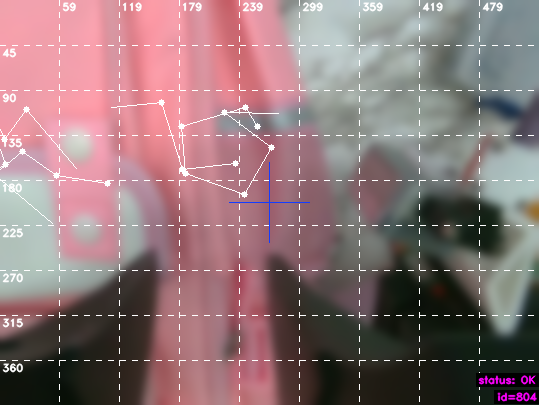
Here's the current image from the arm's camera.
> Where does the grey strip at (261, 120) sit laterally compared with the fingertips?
Right: 1.9 centimetres
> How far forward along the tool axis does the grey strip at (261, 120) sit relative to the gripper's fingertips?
5.8 centimetres
